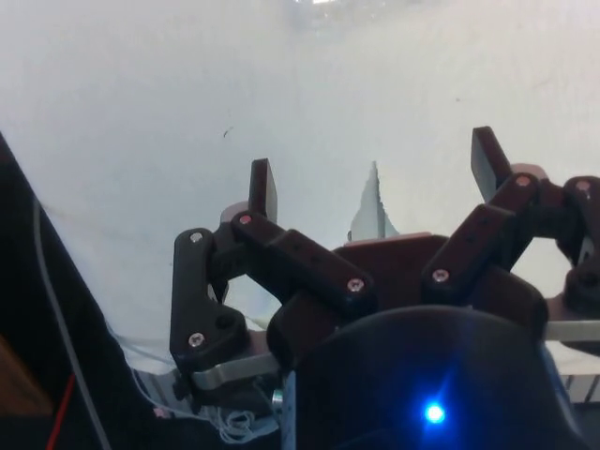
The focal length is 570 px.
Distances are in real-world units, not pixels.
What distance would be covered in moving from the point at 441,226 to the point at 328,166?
0.154m

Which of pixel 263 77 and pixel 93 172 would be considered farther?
pixel 93 172

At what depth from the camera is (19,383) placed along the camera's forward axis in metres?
0.963

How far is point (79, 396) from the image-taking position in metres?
1.065

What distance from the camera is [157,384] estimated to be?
2.942ft

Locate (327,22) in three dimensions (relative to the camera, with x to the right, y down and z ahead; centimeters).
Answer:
(2.2, -18.3, 49.1)

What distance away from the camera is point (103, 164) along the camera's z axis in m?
0.602

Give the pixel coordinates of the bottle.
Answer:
(347, 7)

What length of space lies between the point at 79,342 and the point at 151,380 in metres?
0.245

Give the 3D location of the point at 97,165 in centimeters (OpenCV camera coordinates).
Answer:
(-21.4, -7.3, 60.3)

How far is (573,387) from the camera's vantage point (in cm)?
87.7

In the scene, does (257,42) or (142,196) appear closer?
(257,42)

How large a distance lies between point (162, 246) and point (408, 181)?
0.981ft

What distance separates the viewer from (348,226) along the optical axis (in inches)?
25.68

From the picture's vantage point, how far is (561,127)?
0.558 meters

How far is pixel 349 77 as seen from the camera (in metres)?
0.526

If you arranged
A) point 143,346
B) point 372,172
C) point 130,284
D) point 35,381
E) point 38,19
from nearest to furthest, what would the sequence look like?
point 38,19
point 372,172
point 130,284
point 143,346
point 35,381

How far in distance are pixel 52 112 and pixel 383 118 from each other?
0.323m
